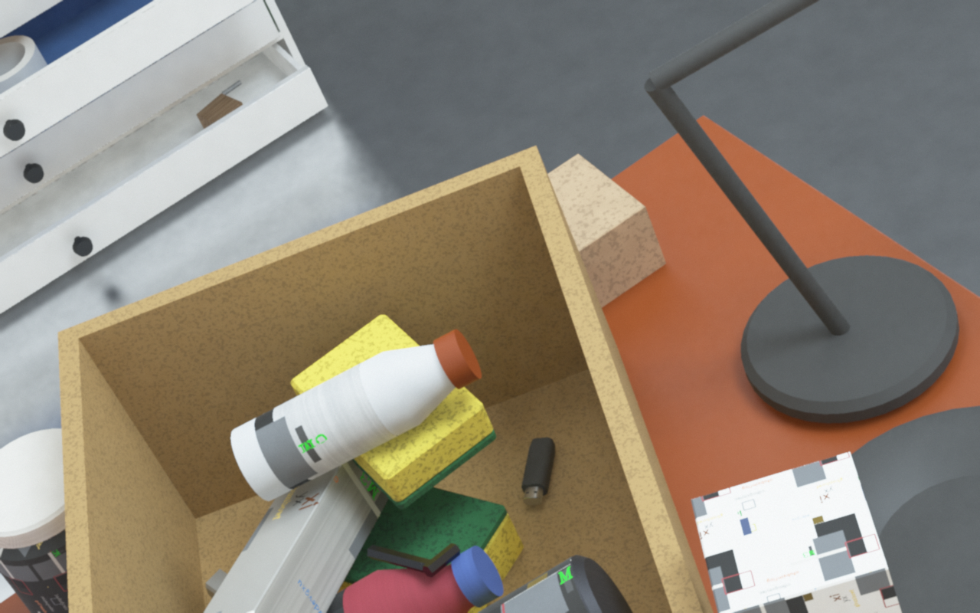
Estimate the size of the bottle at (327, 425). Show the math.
Real size ≈ 14.1 cm
Opposite edges: (241, 469), (473, 351)
Apparent size = √((473 − 241)² + (469 − 351)²) = 260 px
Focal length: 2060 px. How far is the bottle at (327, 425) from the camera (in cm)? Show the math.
Distance = focal length × real size ÷ apparent size = 2060 × 14.1 ÷ 260 = 111.7 cm
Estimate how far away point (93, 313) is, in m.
2.733
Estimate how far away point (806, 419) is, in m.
1.190
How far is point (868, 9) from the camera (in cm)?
266.1
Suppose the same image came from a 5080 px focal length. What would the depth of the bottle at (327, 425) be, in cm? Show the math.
Distance = focal length × real size ÷ apparent size = 5080 × 14.1 ÷ 260 = 275.5 cm
